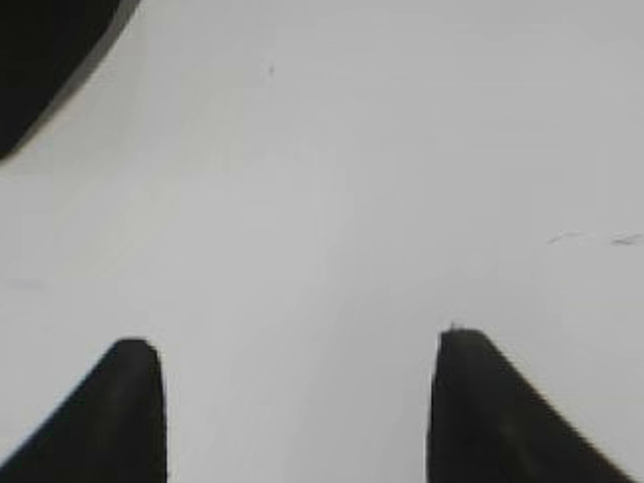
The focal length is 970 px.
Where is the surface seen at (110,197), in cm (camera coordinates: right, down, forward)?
(-8.4, -1.7, 38.6)

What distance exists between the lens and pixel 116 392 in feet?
0.329

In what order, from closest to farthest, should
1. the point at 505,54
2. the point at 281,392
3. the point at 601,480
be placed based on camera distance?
the point at 601,480
the point at 281,392
the point at 505,54

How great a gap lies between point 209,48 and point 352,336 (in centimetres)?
14.9

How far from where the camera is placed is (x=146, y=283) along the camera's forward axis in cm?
36.9

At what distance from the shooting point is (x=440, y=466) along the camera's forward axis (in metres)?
0.115

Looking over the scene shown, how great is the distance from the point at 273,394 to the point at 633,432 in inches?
5.01

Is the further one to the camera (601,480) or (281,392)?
(281,392)

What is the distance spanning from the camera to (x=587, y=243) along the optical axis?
385mm

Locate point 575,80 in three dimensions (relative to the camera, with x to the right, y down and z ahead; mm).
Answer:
(110, -70, 425)

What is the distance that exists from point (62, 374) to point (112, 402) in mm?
263

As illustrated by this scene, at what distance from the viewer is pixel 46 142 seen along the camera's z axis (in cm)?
39.9

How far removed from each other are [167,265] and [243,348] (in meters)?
0.045

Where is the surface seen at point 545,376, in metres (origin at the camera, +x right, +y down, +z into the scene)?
(0.081, 0.049, 0.357)

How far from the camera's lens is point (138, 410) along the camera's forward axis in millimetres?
100

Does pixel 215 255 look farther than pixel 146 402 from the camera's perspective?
Yes

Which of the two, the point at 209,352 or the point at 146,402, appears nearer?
the point at 146,402

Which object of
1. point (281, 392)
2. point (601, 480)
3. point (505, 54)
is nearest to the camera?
point (601, 480)

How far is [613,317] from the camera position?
14.56 inches

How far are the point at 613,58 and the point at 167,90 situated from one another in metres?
0.196

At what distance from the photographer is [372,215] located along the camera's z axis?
0.387 meters

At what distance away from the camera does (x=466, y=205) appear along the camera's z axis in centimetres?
39.1

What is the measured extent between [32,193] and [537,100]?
0.214 m
